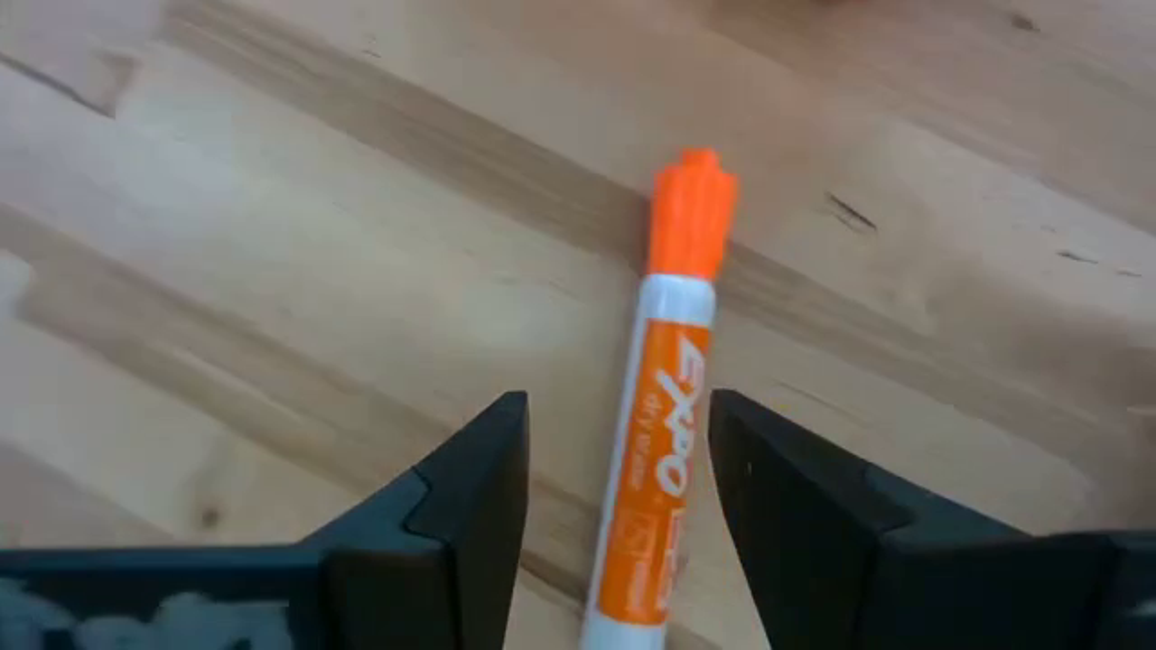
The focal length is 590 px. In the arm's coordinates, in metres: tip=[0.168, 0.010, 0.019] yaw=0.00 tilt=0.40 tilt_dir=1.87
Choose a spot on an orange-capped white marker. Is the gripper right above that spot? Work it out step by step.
Orange-capped white marker: pixel (696, 192)
Where the gripper would land: (633, 408)
Error right in the image: about 0.013 m
Error up in the image: about 0.047 m
Image right, in the arm's axes = (cos(yaw), sin(yaw)) = (cos(0.00), sin(0.00)) = (1.000, 0.000)
Image up, in the arm's axes = (-sin(yaw), cos(yaw)) = (0.000, 1.000)
Move = error right * image right + error up * image up = 0.013 * (1.000, 0.000) + 0.047 * (0.000, 1.000) = (0.013, 0.047) m
Target = tip + move = (0.168, 0.010) + (0.013, 0.047) = (0.181, 0.057) m
Distance to move = sqrt(0.013^2 + 0.047^2) = 0.049 m
Lined up (within 0.02 m)? 0.049 >= 0.02, so no
